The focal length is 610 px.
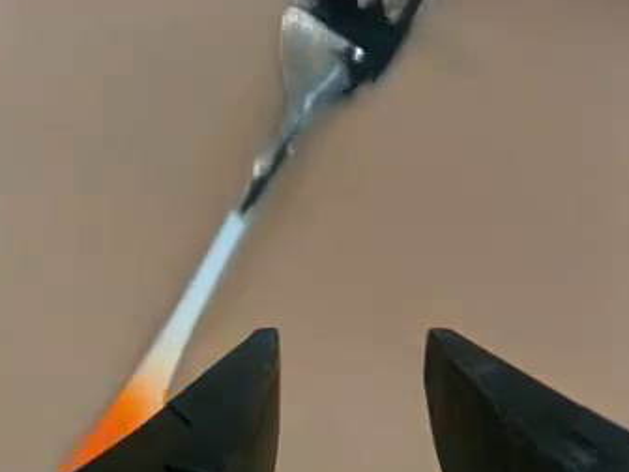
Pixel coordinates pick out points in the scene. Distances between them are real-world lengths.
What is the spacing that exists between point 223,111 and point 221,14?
0.072 ft

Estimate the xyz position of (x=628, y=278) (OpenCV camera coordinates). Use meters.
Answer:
(0.076, 0.010, 0.147)

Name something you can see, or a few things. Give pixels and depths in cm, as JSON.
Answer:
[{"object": "fork", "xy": [257, 169], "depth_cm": 15.1}]

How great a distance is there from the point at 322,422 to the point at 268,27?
0.345 ft

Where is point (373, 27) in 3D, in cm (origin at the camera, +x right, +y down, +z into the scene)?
(1.3, -4.7, 13.8)

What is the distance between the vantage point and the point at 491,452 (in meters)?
0.079

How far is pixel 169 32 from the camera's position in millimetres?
145

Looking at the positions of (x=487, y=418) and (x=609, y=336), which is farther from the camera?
(x=609, y=336)

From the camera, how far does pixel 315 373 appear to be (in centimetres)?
16.6

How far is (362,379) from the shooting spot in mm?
164

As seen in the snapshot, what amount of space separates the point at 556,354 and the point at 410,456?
49 mm

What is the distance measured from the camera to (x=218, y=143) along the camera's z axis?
0.495ft

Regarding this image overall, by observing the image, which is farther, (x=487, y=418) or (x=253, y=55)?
(x=253, y=55)

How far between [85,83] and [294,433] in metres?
0.109

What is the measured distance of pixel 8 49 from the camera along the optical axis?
0.496 feet

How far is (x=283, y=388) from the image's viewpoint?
0.168 metres

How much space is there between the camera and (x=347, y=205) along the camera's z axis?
151 millimetres

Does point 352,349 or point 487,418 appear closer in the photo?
point 487,418
